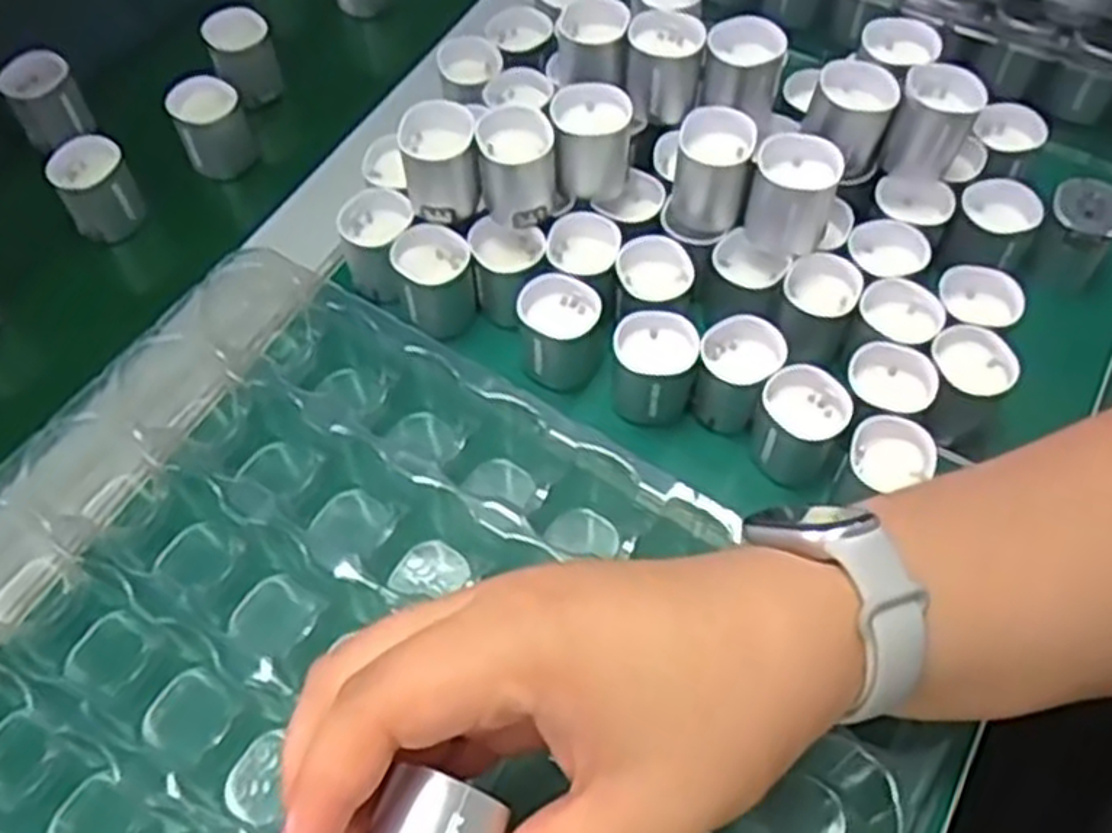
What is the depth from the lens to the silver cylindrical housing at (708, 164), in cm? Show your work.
Edge pixels: (722, 106), (705, 237)
Real size across the view: about 5.1 cm
Apparent size = sqrt((722 - 705)^2 + (237 - 106)^2) = 132 px
Focal length: about 1020 px
Distance = focal length * real size / apparent size = 1020 * 5.1 / 132 = 39.4 cm
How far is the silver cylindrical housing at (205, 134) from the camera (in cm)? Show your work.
Edge pixels: (190, 77), (237, 177)
Real size across the view: about 5.1 cm
Apparent size = sqrt((237 - 190)^2 + (177 - 77)^2) = 110 px
Distance = focal length * real size / apparent size = 1020 * 5.1 / 110 = 47.3 cm
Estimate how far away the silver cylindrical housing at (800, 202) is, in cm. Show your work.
Edge pixels: (810, 134), (772, 254)
Real size across the view: about 4.7 cm
Apparent size = sqrt((810 - 772)^2 + (254 - 134)^2) = 126 px
Distance = focal length * real size / apparent size = 1020 * 4.7 / 126 = 38.0 cm
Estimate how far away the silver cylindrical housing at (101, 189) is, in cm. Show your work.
Edge pixels: (68, 140), (128, 237)
Real size across the view: about 5.0 cm
Apparent size = sqrt((128 - 68)^2 + (237 - 140)^2) = 114 px
Distance = focal length * real size / apparent size = 1020 * 5.0 / 114 = 44.7 cm
